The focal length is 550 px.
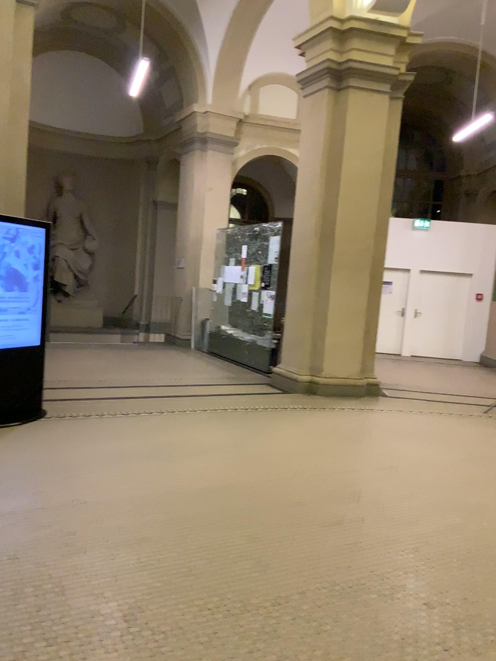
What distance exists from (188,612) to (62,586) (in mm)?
583

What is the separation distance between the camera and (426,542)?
311 centimetres

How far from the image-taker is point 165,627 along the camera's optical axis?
2.21 m

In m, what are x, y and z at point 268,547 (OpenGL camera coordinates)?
(0.11, -1.19, -2.90)

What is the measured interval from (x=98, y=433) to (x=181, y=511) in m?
1.61

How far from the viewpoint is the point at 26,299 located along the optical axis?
4.98 meters

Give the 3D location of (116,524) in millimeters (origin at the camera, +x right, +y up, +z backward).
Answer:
(-723, -1111, -3027)

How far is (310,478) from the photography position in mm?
3979

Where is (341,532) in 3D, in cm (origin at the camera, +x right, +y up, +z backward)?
(54, -120, -315)

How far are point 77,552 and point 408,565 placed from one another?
5.50 ft

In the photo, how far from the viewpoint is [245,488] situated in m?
3.69

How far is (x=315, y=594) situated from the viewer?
251 cm

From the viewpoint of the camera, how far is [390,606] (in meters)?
2.45

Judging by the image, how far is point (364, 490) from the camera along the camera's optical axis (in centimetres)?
381

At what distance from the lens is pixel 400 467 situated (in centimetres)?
435
